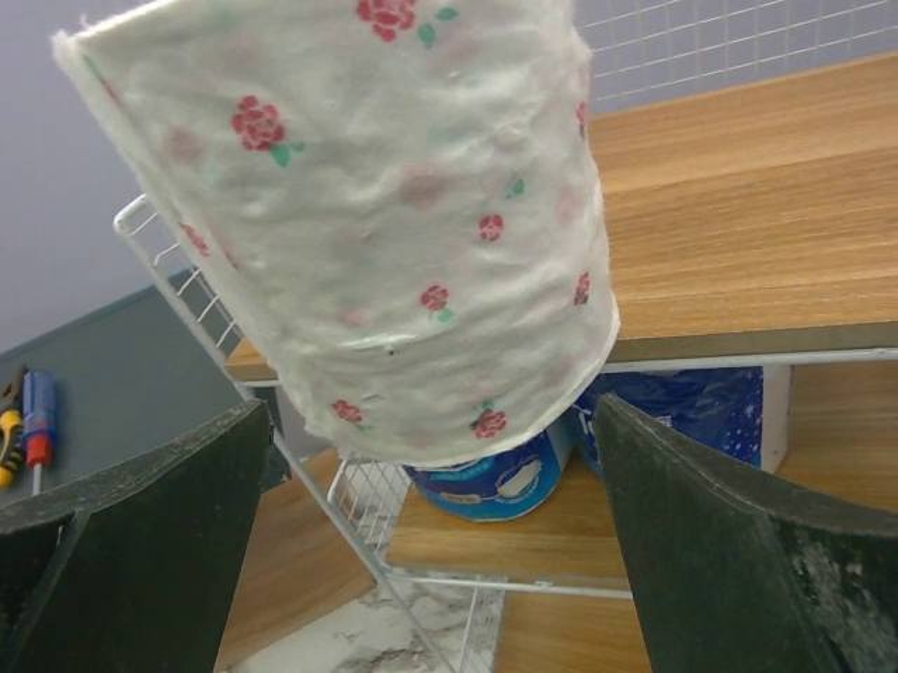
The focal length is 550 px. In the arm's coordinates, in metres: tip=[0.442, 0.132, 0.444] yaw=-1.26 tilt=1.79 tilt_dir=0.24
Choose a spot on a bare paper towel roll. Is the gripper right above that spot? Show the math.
Bare paper towel roll: pixel (372, 171)
Where the gripper would land: (443, 439)
Error right in the picture ≈ 0.013 m (as if seen from straight overhead; perspective puts the point's pixel left of the landing spot)
Error up in the picture ≈ -0.011 m (as if seen from straight overhead; perspective puts the point's pixel above the landing spot)
Picture right, in the arm's axes = (cos(yaw), sin(yaw)) = (cos(-1.26), sin(-1.26)) = (0.306, -0.952)
Picture up, in the arm's axes = (-sin(yaw), cos(yaw)) = (0.952, 0.306)
Move = error right * picture right + error up * picture up = 0.013 * (0.306, -0.952) + (-0.011) * (0.952, 0.306) = (-0.006, -0.016) m
Goal = tip + move = (0.442, 0.132) + (-0.006, -0.016) = (0.436, 0.116) m
Distance to move = sqrt((-0.006)^2 + (-0.016)^2) = 0.017 m
Lined up (within 0.02 m)? 0.017 < 0.02, so yes
